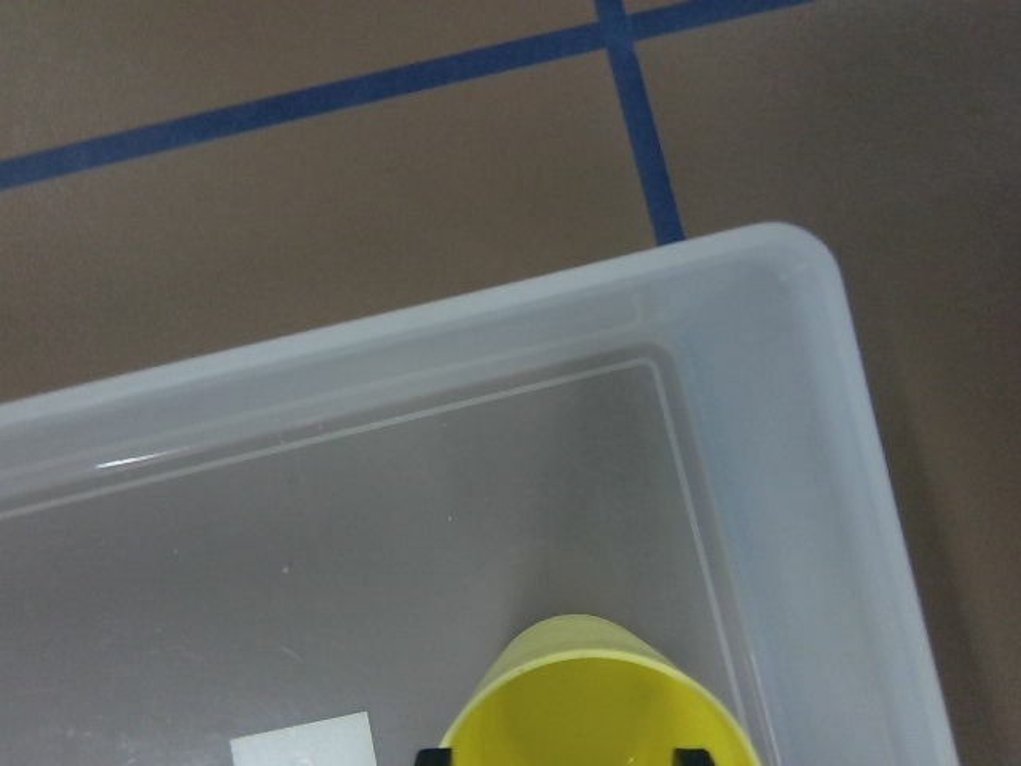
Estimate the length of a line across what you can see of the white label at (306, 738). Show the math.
Physical size ≈ 4.3 cm
Opposite edges: (238, 738), (370, 738)
Size in the image = 370 - 238 = 132 px
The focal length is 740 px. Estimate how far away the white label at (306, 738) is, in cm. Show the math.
Distance from the camera = focal length × physical size / size in the image = 740 × 4.3 / 132 = 24.1 cm
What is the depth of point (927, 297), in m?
0.259
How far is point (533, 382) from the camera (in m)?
0.250
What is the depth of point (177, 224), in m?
0.251
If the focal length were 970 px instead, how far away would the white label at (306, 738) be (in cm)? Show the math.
Distance from the camera = focal length × physical size / size in the image = 970 × 4.3 / 132 = 31.6 cm
